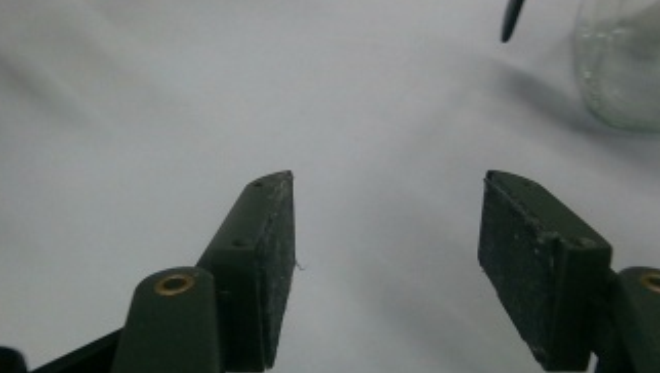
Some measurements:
Q1. From this vantage point, how far off is pixel [419, 205]? Round it. Write numbers in words.
A1. seven inches

Q2. Which is at a greater distance from the camera, pixel [579, 255] or pixel [599, 97]?
A2. pixel [599, 97]

Q3. Range to pixel [179, 220]? Round it. Write numbers in words.
A3. eight inches

Q4. is pixel [626, 146] behind pixel [634, 353] depth-wise
(yes/no)
A4. yes

Q5. Compute the depth of pixel [132, 87] in camera coordinates. Round it. Write numbers in words.
A5. ten inches

Q6. How far is pixel [599, 97] to pixel [132, 87]? Round it. Write numbers in words.
A6. nine inches

